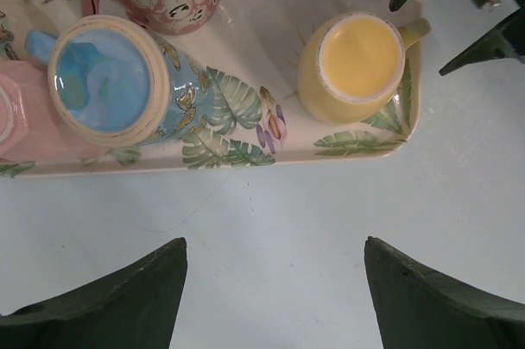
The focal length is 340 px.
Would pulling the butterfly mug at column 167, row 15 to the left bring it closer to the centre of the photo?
no
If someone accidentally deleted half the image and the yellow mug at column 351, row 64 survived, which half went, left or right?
left
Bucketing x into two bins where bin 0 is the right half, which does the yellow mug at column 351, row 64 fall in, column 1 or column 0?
column 0
